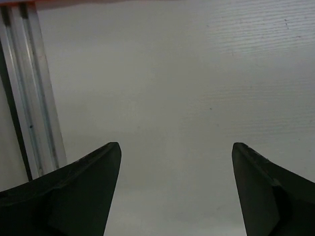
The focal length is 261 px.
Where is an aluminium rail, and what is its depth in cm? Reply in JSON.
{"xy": [28, 89], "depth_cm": 32.8}
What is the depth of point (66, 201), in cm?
8.4
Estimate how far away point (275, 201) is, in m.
0.08
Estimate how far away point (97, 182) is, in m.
0.11
